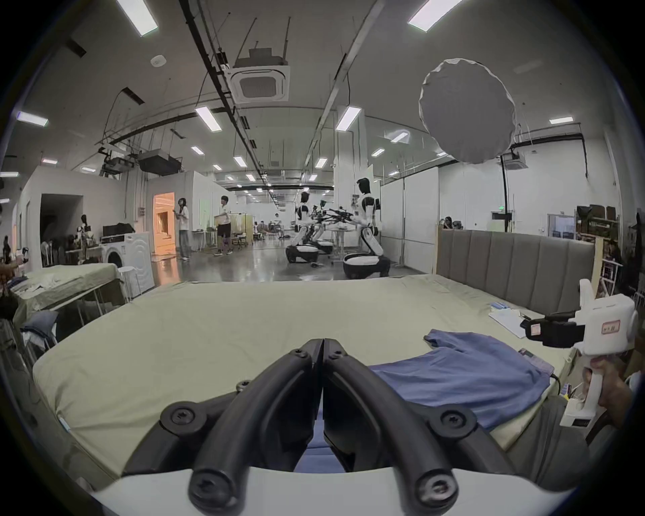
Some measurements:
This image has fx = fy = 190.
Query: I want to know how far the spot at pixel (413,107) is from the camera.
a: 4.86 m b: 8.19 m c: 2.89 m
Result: a
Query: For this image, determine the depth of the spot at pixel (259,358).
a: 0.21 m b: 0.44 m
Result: b
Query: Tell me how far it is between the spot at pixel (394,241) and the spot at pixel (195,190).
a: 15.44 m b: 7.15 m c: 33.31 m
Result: b
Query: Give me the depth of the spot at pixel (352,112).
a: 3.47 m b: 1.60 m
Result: a
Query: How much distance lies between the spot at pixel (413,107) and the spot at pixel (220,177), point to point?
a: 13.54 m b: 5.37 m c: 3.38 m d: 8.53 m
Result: d
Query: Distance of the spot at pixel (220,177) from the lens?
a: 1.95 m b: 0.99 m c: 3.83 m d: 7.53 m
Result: d
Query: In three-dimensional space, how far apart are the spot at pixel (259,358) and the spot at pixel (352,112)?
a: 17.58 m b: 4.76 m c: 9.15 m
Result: b
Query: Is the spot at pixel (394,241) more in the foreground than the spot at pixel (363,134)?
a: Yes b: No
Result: a
